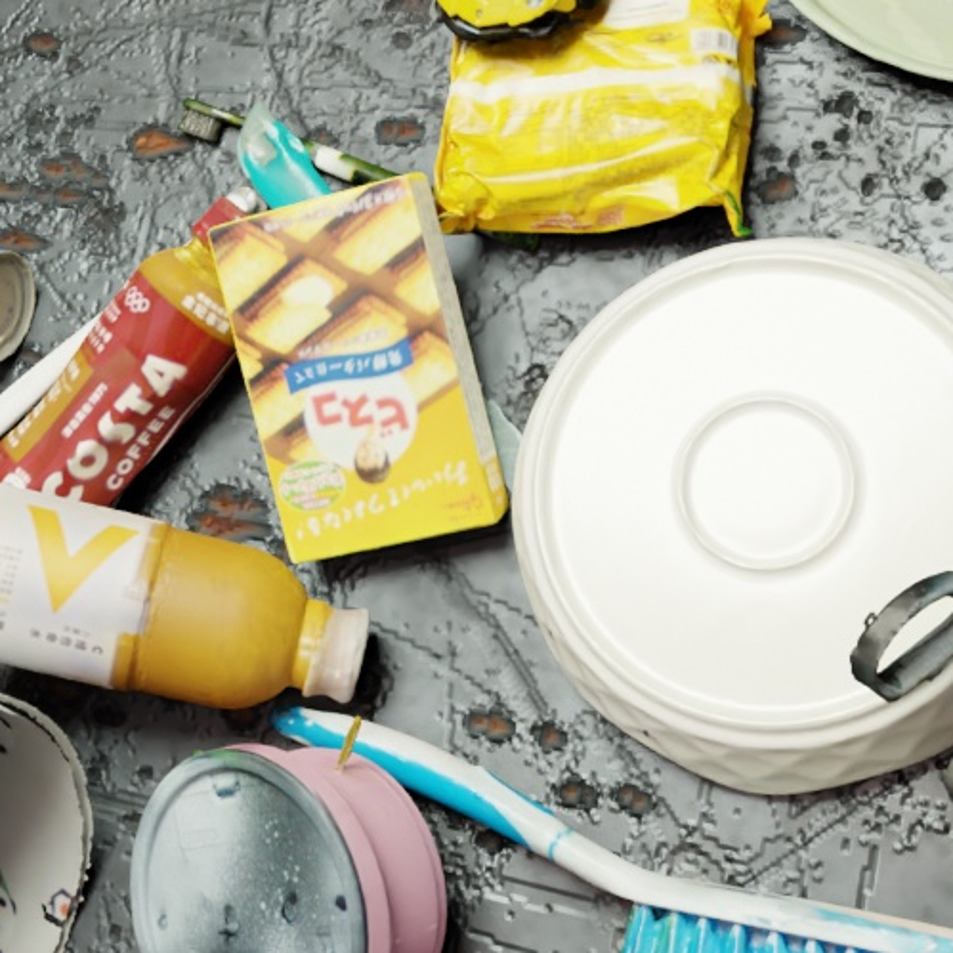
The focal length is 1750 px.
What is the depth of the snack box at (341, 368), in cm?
69.1
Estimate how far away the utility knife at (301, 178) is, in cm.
72.7
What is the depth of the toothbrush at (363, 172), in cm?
75.4
